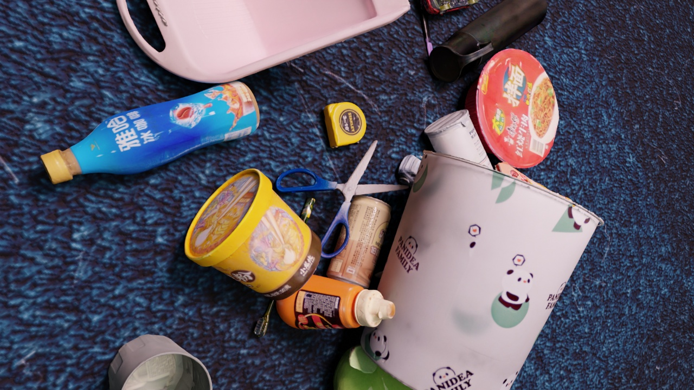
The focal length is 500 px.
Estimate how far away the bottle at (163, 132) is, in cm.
52.7
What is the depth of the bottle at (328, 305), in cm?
58.1
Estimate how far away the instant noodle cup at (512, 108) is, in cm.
81.9
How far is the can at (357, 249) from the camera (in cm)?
65.9
